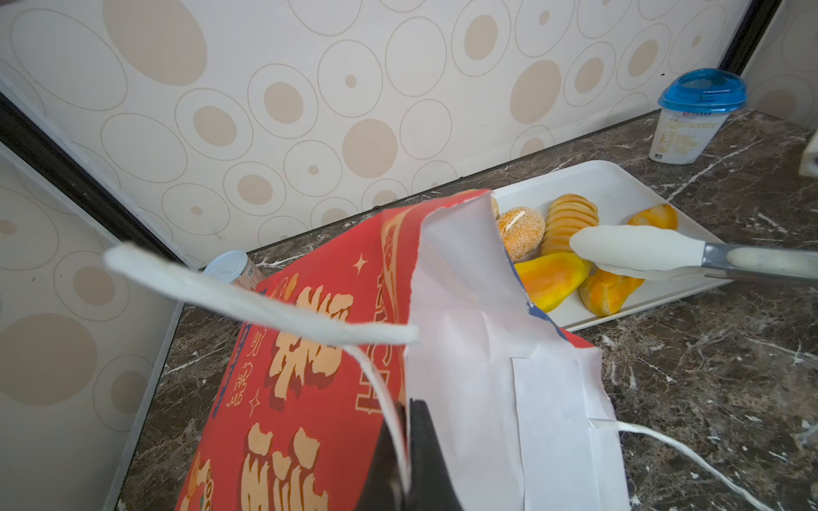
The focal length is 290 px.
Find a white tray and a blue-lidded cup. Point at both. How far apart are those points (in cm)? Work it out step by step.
White tray: pixel (597, 179), depth ≈ 49.6 cm
Blue-lidded cup: pixel (708, 93), depth ≈ 40.9 cm
Offset in the image plane ≈ 13.9 cm
Depth offset = 49.6 − 40.9 = 8.7 cm
Straight-line distance = √(offset in the image plane² + depth offset²) = √(13.9² + 8.7²) = 16.4 cm
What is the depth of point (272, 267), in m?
0.53
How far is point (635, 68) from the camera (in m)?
0.57
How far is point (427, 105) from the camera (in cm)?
51.7
